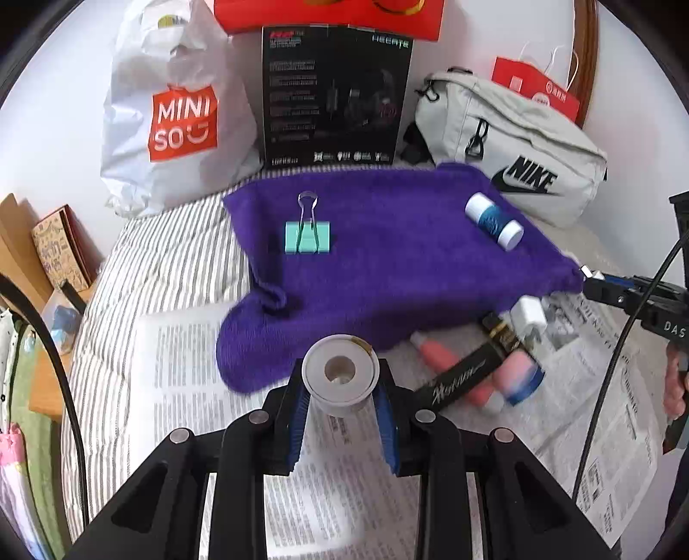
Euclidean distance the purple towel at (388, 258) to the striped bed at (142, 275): 10.1 in
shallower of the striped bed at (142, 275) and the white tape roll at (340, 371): the white tape roll
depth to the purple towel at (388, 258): 9.6 in
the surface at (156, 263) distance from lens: 9.3 in
